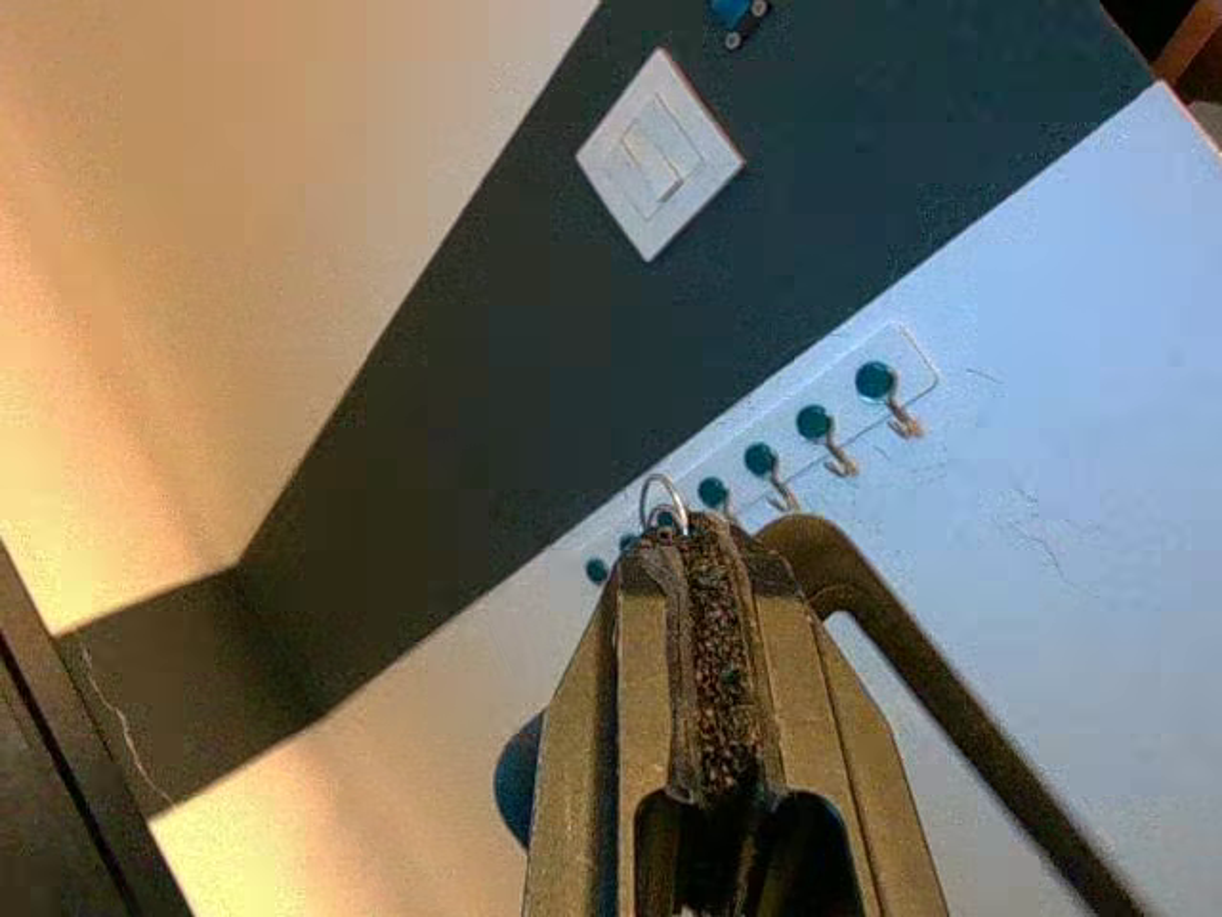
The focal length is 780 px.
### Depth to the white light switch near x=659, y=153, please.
It's about 39.9 centimeters away.

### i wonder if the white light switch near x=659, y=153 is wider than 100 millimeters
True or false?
false

